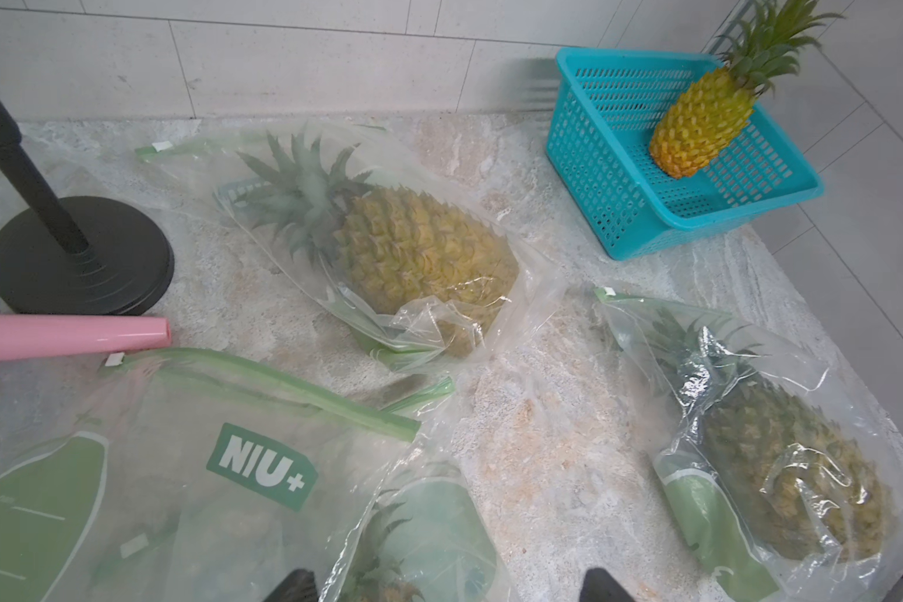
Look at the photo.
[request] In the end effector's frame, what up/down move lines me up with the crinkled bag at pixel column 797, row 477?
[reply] Down by 13.1cm.
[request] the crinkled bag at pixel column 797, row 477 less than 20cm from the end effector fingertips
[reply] Nope.
